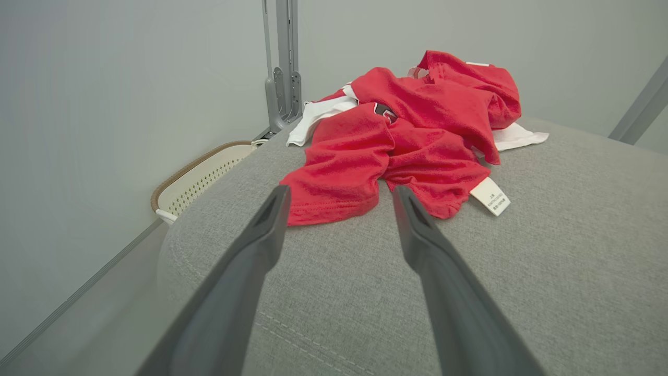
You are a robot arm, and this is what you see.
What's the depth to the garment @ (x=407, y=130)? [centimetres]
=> Its depth is about 25.1 cm.
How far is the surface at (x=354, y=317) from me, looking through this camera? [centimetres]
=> Approximately 17.8 cm.
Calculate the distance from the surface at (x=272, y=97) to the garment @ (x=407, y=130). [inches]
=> Straight line: 27.5 in.
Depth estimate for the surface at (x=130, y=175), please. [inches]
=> The surface at (x=130, y=175) sits about 18.2 in away.
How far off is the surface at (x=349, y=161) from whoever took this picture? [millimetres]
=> It's roughly 229 mm from the lens.
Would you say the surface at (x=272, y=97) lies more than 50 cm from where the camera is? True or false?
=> true
